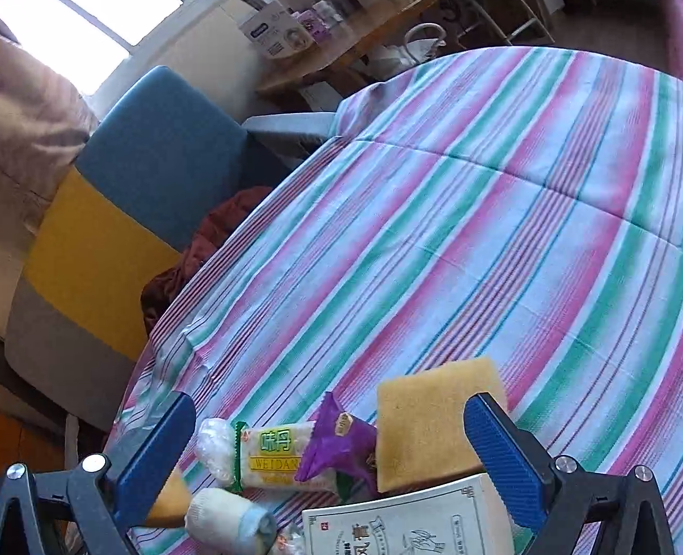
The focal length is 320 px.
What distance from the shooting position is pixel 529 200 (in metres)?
0.214

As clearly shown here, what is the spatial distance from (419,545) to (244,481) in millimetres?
167

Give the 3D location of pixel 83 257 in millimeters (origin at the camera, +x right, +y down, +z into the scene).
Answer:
(-718, -70, 694)

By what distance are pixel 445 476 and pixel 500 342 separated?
0.092 metres

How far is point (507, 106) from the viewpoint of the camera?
27.8 centimetres

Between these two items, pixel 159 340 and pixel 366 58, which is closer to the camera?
pixel 159 340

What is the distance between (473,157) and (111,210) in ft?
2.813

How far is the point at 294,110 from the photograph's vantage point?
1.085 metres

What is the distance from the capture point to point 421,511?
0.109m

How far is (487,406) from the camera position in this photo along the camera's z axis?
93mm

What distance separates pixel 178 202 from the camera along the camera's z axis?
2.522 ft

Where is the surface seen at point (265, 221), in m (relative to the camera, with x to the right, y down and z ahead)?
(-0.100, -0.075, 0.418)

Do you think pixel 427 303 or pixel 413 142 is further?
pixel 413 142

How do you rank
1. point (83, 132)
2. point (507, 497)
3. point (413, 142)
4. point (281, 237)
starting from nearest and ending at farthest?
point (507, 497)
point (413, 142)
point (281, 237)
point (83, 132)

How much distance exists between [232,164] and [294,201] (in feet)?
1.643

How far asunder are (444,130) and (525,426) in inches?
11.55

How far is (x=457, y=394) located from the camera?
0.467 feet

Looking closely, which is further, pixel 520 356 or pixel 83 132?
pixel 83 132

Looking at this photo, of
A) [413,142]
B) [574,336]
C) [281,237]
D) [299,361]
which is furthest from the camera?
[281,237]

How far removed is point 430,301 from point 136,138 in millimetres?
856

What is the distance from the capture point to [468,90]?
1.073 ft

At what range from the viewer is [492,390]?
0.457 ft

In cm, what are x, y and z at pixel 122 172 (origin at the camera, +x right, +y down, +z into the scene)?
(-57.7, -29.2, 68.7)
